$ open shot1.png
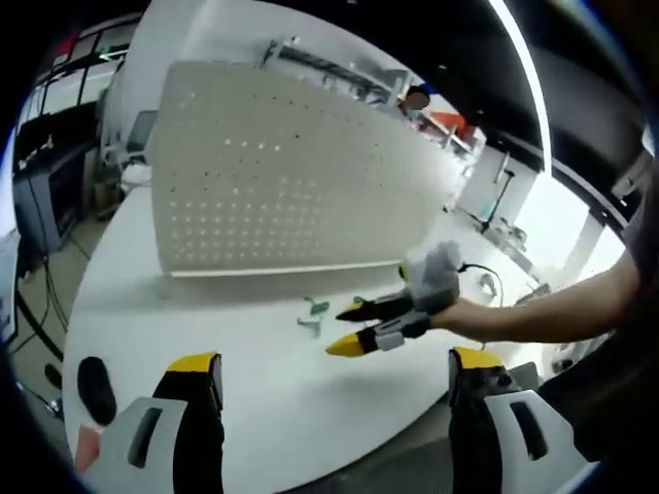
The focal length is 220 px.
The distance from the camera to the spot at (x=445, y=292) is 230 millimetres.
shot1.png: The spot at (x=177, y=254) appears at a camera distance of 321 millimetres.
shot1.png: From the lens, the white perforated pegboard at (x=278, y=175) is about 331 millimetres away.
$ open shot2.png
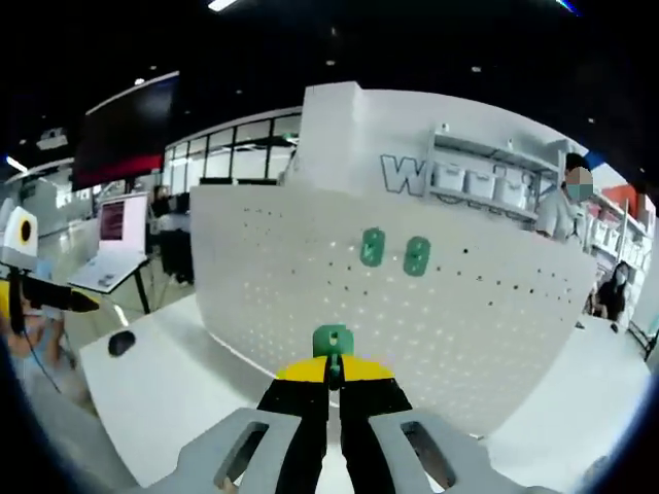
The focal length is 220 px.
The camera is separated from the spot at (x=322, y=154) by 2549 millimetres.
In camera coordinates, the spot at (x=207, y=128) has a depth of 4022 millimetres.
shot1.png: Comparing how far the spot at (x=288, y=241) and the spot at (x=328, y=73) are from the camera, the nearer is the spot at (x=288, y=241).
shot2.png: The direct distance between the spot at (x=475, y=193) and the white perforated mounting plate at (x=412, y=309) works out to 1974 millimetres.
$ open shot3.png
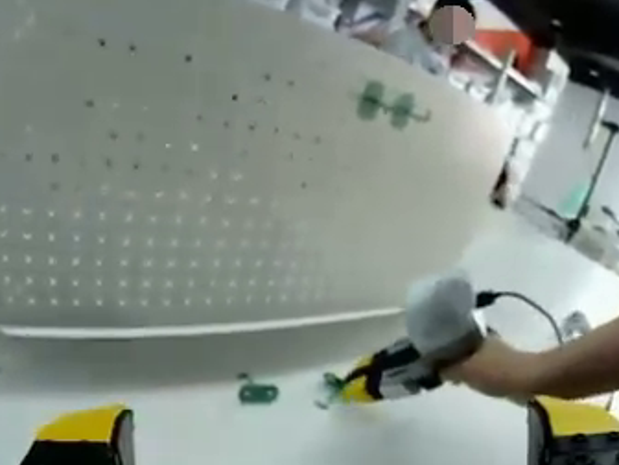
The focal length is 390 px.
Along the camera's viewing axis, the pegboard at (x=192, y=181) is 363 millimetres out.
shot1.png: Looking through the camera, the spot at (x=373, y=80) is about 2011 millimetres away.
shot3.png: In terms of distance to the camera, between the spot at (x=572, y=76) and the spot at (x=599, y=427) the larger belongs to the spot at (x=572, y=76).
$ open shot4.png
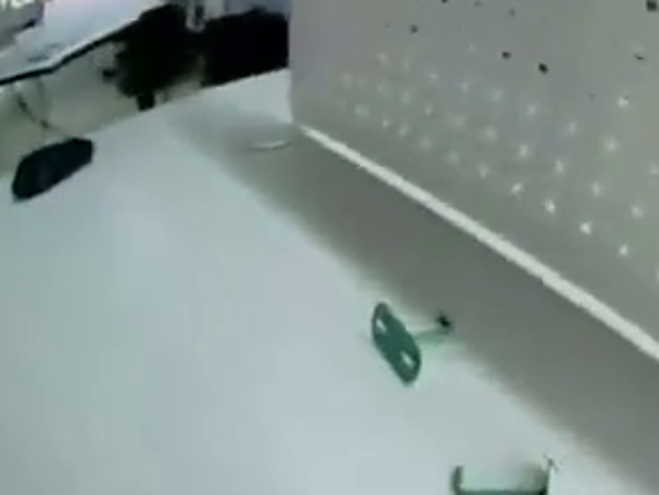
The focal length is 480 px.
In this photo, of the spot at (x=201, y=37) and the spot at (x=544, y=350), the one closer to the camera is the spot at (x=544, y=350).
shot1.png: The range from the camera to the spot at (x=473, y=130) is 3452 millimetres.
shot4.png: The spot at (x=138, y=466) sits 195 millimetres from the camera.
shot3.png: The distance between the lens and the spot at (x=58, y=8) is 224 millimetres.
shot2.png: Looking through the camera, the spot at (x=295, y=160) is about 2594 millimetres away.
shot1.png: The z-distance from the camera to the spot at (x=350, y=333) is 390 millimetres.
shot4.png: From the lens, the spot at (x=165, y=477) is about 189 millimetres away.
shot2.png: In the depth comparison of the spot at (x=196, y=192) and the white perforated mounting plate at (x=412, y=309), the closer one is the white perforated mounting plate at (x=412, y=309).
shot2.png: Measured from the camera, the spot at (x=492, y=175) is 1558 millimetres away.
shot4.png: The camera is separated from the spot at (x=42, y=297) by 300 millimetres.
